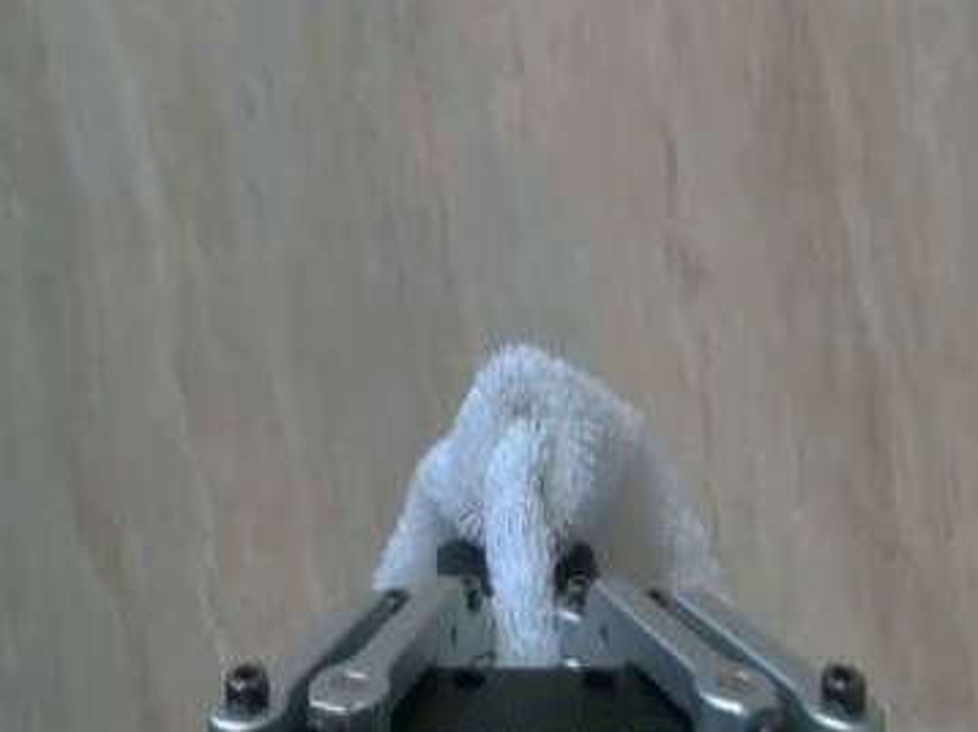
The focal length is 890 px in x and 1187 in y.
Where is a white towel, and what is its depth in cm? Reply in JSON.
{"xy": [547, 465], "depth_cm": 19.9}
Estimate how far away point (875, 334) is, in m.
0.355
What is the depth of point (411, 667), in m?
0.149
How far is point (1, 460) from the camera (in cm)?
38.4
